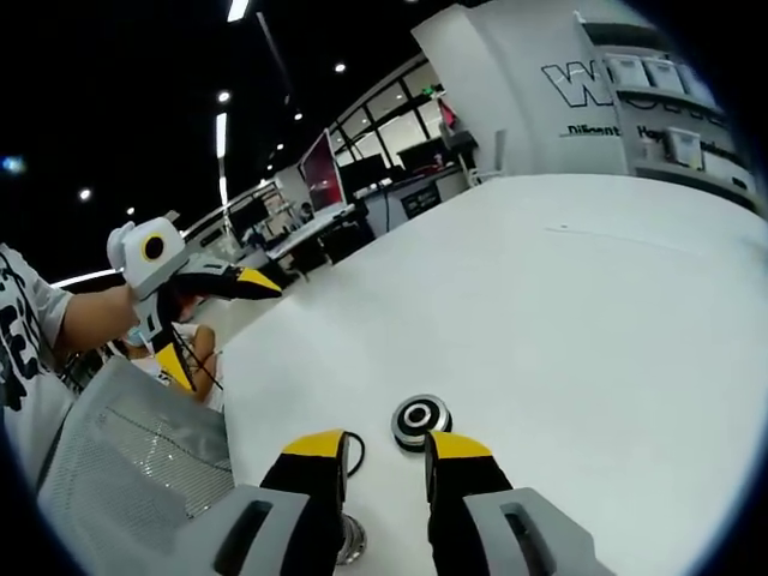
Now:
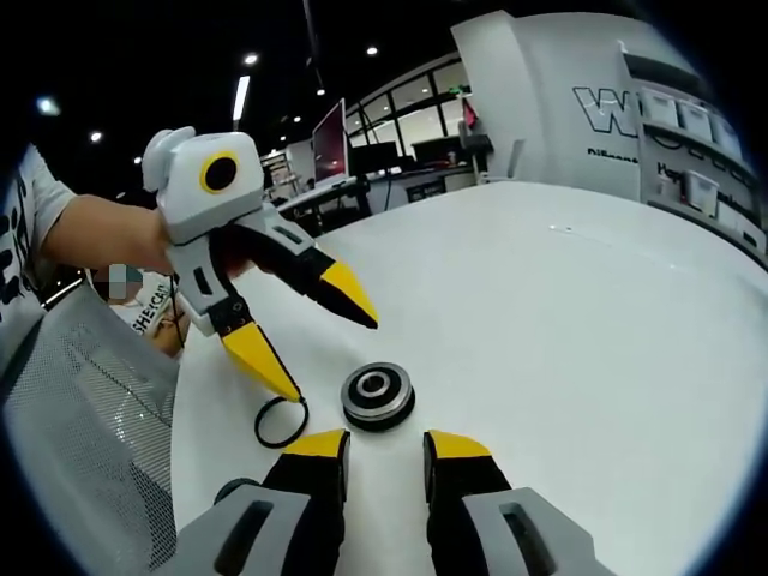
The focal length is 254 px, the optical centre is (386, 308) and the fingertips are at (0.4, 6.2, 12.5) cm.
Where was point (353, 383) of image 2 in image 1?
[400, 415]
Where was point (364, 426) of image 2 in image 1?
[412, 449]
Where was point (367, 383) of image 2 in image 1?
[412, 414]
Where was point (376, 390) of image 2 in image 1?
[420, 420]
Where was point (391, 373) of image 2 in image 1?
[430, 404]
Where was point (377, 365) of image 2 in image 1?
[417, 398]
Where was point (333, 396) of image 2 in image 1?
[385, 428]
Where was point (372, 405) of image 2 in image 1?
[419, 432]
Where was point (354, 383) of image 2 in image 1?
[401, 415]
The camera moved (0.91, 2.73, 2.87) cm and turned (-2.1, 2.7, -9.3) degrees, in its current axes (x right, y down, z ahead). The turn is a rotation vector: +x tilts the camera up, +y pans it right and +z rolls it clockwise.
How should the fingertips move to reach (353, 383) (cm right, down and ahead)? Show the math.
Match in image 1: (400, 415)
Lens distortion: too large to triangulate
Depth by eye ≈ 14.8 cm
Right of the camera ≈ -2.0 cm
Down from the camera ≈ 4.6 cm
Offset = (right, down, depth) - fingertips = (-2.0, 4.6, 14.8) - (0.4, 6.2, 12.5) = (-2.4, -1.6, 2.3) cm
Between the fingers? no
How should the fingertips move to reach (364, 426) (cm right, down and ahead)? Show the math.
Match in image 1: (412, 449)
Lens distortion: too large to triangulate
Depth by eye ≈ 13.4 cm
Right of the camera ≈ -1.2 cm
Down from the camera ≈ 6.8 cm
Offset = (right, down, depth) - fingertips = (-1.2, 6.8, 13.4) - (0.4, 6.2, 12.5) = (-1.6, 0.6, 0.9) cm
Between the fingers? maybe
